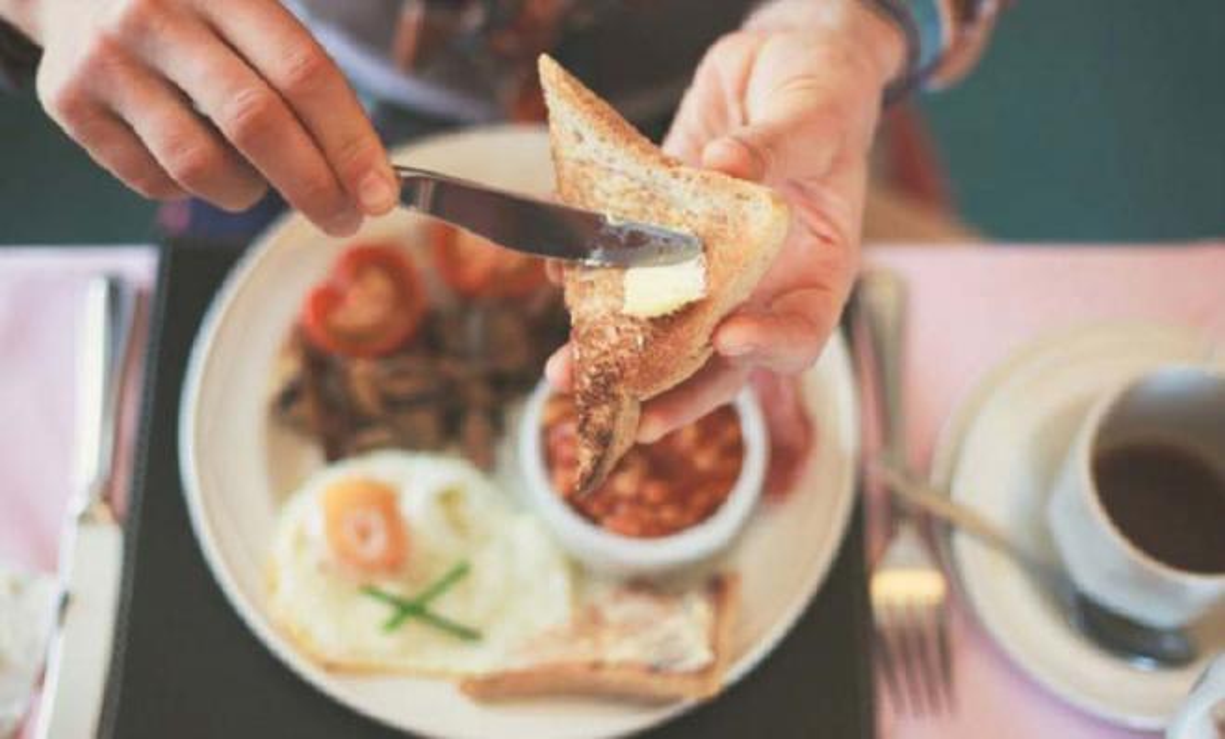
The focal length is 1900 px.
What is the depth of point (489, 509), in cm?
74.5
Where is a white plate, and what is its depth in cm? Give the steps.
Location: (1018, 491)
Opposite edges: (1044, 338), (1070, 702)
Apparent span = sqrt((1070 - 1044)^2 + (702 - 338)^2) = 365 px
True span ≈ 14.1 cm
Depth = focal length * true span / apparent span = 1900 * 14.1 / 365 = 73.4 cm
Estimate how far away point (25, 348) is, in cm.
76.3
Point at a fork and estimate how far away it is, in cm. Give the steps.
Location: (908, 548)
Opposite edges: (875, 270), (919, 715)
Apparent span = sqrt((919 - 875)^2 + (715 - 270)^2) = 447 px
True span ≈ 16.9 cm
Depth = focal length * true span / apparent span = 1900 * 16.9 / 447 = 71.8 cm
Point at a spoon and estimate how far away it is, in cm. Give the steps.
Location: (1060, 583)
Opposite edges: (878, 468), (1183, 665)
Apparent span = sqrt((1183 - 878)^2 + (665 - 468)^2) = 363 px
True span ≈ 13.4 cm
Depth = focal length * true span / apparent span = 1900 * 13.4 / 363 = 70.1 cm
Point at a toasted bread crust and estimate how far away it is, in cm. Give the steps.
Location: (596, 290)
Opposite edges: (611, 468), (641, 134)
Apparent span = sqrt((641 - 611)^2 + (468 - 134)^2) = 335 px
True span ≈ 11.2 cm
Depth = focal length * true span / apparent span = 1900 * 11.2 / 335 = 63.5 cm
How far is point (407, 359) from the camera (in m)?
0.775
